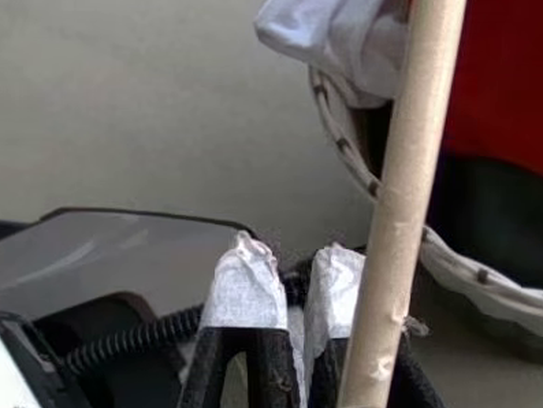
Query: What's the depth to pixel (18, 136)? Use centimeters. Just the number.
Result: 97.7
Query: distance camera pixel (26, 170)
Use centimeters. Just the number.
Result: 96.4
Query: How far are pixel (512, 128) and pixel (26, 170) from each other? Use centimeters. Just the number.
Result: 60.0
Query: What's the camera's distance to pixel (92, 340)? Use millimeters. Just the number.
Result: 639
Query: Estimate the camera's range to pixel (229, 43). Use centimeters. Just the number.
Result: 98.5
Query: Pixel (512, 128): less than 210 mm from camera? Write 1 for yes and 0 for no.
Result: 0
